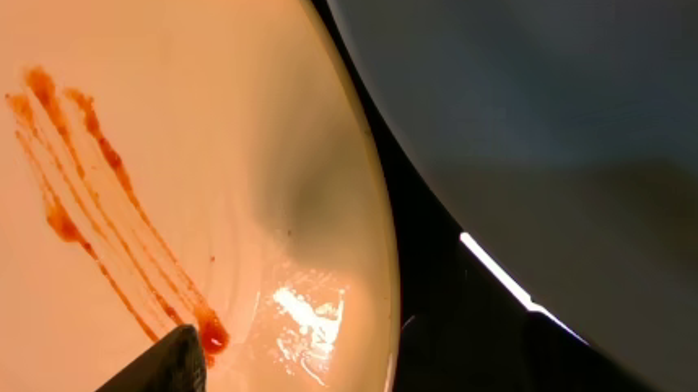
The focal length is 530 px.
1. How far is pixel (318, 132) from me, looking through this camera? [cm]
9.9 centimetres
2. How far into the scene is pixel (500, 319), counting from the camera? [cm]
10.7 centimetres
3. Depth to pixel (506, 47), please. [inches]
3.1 inches
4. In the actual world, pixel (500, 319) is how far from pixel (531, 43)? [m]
0.056 metres
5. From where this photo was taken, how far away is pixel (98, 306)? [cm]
13.9 centimetres
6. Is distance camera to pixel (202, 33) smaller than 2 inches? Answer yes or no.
no
